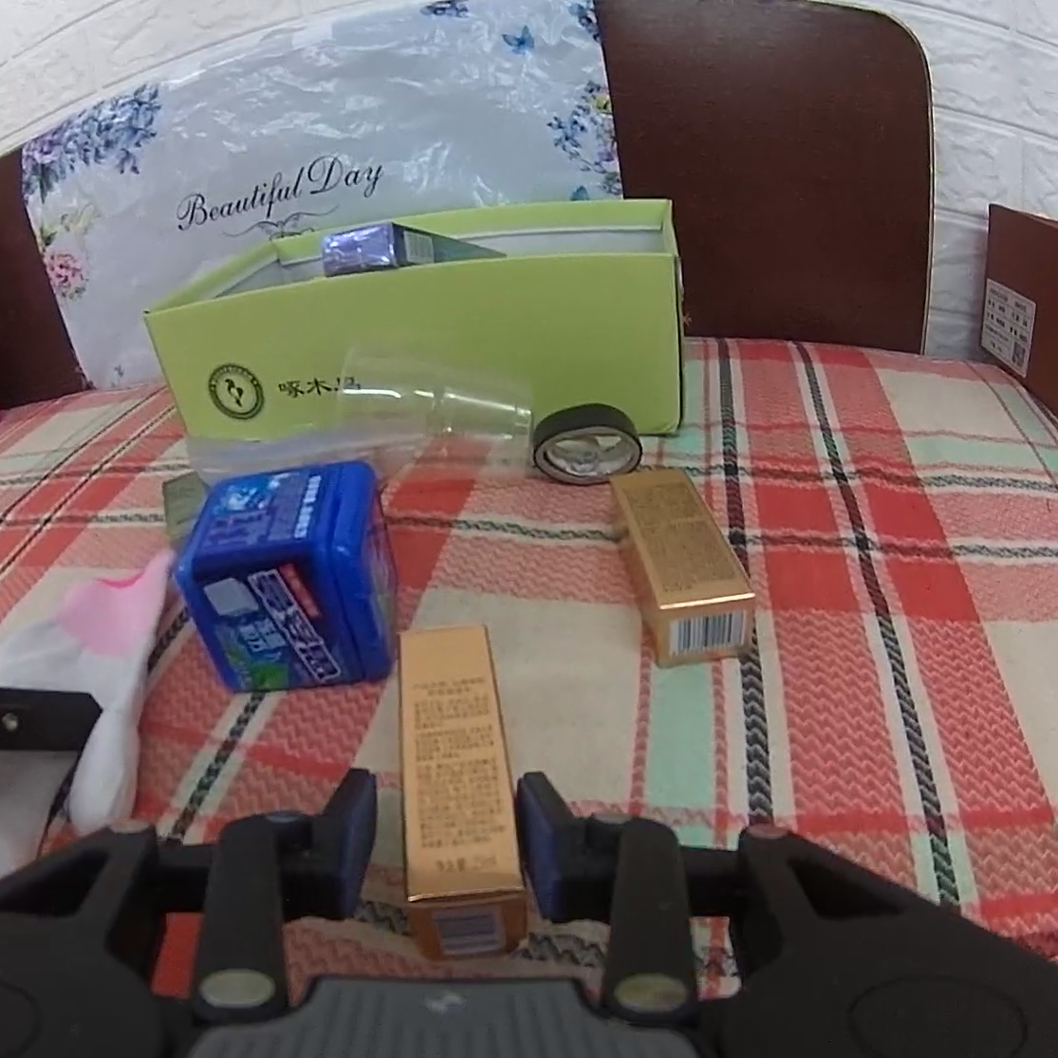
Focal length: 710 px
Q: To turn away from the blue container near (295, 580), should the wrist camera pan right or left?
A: Right
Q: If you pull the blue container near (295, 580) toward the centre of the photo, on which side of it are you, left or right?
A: Right
